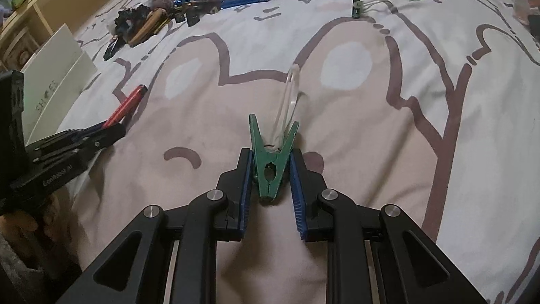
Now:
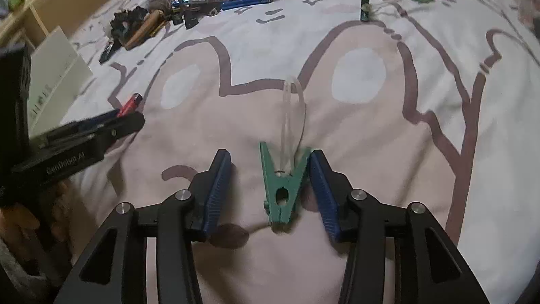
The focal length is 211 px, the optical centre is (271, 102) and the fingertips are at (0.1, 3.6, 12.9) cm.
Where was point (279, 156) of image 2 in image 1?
[270, 133]
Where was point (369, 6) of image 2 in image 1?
[360, 4]
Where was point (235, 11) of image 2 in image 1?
[234, 9]
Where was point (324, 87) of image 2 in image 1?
[314, 77]
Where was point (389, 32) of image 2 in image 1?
[378, 27]
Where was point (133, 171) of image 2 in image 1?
[138, 154]
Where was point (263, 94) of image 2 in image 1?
[258, 83]
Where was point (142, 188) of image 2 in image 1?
[147, 169]
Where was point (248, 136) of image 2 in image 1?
[244, 119]
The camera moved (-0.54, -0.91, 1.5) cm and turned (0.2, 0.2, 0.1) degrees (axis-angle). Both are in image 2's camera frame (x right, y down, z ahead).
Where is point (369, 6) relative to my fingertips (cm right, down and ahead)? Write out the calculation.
Match in image 1: (360, 4)
Lens distortion: too large to triangulate
Estimated depth ~ 20.5 cm
Right of the camera ~ 11.3 cm
Down from the camera ~ -11.0 cm
From the fingertips = (right, down, depth) - fingertips = (11.3, -11.0, 20.5) - (0.1, 3.6, 12.9) = (11.2, -14.6, 7.6) cm
Between the fingers? no
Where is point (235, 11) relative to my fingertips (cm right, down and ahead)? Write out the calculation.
Match in image 1: (234, 9)
Lens distortion: small
Without the rotation = (234, 9) rotated by (-0.2, -0.2, -0.1) degrees = (233, 10)
Shift in x = 233 - 235 = -2 px, too small to triangulate
Estimated depth ~ 28.7 cm
Right of the camera ~ -5.3 cm
Down from the camera ~ -13.5 cm
From the fingertips = (right, down, depth) - fingertips = (-5.3, -13.5, 28.7) - (0.1, 3.6, 12.9) = (-5.4, -17.1, 15.8) cm
Between the fingers? no
